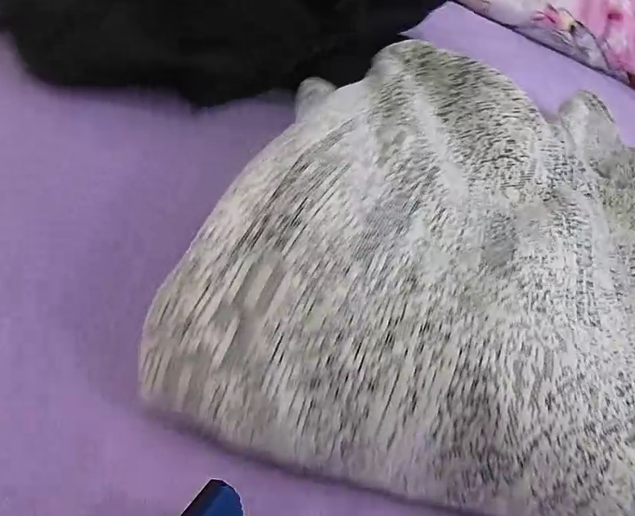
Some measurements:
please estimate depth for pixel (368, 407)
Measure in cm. 15.7 cm.
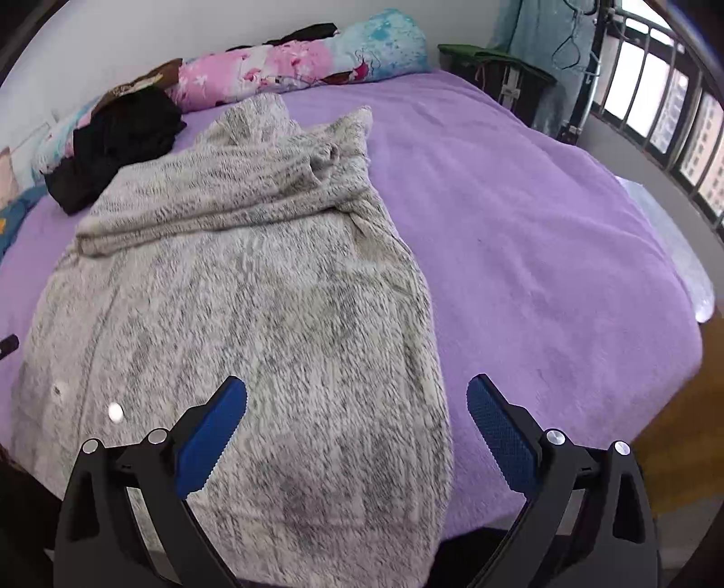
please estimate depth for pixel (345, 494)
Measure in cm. 14.0 cm.
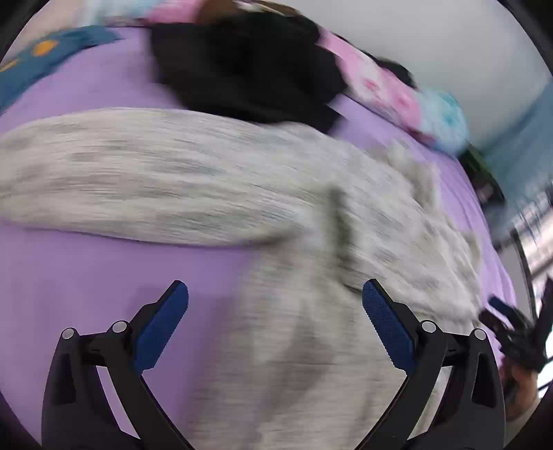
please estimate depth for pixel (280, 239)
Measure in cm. 19.3 cm.
